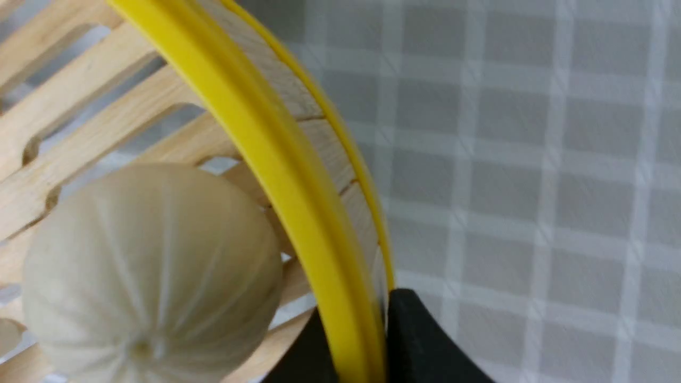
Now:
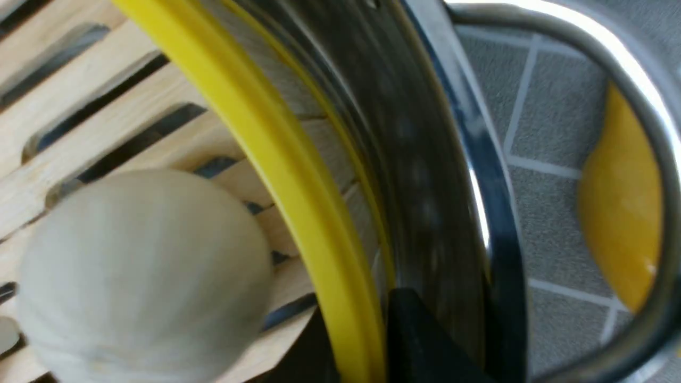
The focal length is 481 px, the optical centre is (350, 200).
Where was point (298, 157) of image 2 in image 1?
moved
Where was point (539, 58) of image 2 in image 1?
out of view
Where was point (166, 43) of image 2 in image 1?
moved
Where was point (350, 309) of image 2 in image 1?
moved
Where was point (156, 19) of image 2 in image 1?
moved
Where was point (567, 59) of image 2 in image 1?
out of view
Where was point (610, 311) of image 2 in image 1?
out of view
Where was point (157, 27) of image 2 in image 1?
moved
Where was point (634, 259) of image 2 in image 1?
out of view
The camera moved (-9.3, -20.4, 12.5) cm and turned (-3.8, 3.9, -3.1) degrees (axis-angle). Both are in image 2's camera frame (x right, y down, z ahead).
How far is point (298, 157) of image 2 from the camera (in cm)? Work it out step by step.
In image 1: it moved, so can't triangulate
Depth ≈ 8.3 cm
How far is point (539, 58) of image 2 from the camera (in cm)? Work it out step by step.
In image 1: out of view, so can't triangulate
Depth ≈ 17.3 cm
